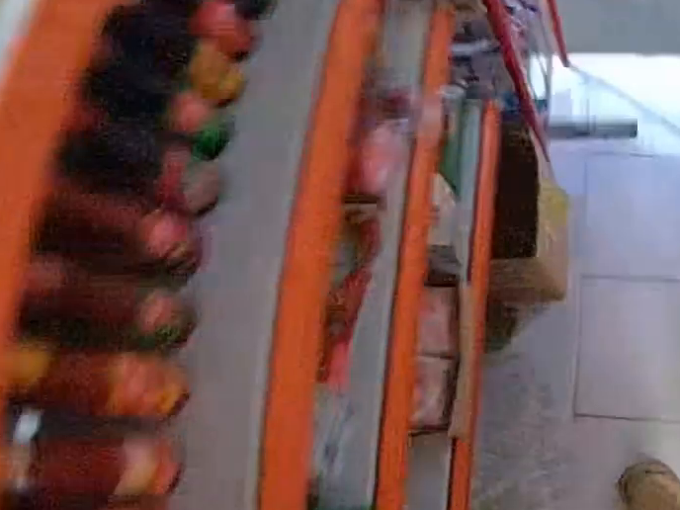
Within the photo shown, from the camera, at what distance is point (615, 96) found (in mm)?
1327

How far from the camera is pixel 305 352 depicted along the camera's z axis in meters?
0.433

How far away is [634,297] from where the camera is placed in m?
1.179

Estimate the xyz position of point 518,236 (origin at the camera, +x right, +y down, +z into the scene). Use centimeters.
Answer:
(27.9, -3.5, 93.8)

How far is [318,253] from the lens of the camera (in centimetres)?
45.5

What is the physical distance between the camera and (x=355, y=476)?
0.544m

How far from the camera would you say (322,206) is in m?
0.465

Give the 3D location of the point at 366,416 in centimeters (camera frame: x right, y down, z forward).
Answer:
(2.4, 15.3, 56.4)

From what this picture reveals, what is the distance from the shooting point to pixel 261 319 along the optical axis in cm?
42.5

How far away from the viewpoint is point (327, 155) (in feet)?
1.560

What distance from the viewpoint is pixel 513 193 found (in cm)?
94.5
